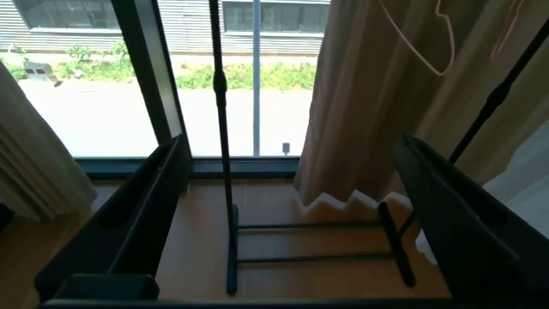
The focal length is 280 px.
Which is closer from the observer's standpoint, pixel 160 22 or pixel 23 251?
pixel 160 22

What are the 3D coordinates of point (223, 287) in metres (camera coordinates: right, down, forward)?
(-0.195, 0.548, 1.159)

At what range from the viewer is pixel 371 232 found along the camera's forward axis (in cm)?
136.9

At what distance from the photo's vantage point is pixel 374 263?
4.144 feet

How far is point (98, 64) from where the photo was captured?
3.603 ft

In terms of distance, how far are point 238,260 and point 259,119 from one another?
650 mm

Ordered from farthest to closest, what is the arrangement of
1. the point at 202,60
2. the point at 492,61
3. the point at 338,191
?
the point at 338,191, the point at 202,60, the point at 492,61

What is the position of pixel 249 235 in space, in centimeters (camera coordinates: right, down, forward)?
(-10.1, 37.7, 132.0)

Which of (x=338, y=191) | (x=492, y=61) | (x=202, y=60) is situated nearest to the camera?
(x=492, y=61)

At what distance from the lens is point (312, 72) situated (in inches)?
46.81

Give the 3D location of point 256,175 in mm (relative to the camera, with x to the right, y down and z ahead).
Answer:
(-74, 109, 1516)

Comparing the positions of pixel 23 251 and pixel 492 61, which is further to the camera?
pixel 23 251

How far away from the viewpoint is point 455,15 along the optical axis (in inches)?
32.05

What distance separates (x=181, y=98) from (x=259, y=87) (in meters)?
0.36

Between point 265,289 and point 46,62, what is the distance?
1.25m

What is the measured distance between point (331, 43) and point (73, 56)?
96.1cm

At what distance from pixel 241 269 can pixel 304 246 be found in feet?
1.00

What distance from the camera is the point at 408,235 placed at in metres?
1.37

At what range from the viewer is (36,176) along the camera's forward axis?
115.6 centimetres

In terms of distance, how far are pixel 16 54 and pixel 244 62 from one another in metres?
0.85

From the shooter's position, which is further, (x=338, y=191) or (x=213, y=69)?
(x=338, y=191)

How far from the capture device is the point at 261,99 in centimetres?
128.6

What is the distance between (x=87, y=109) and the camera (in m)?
1.26
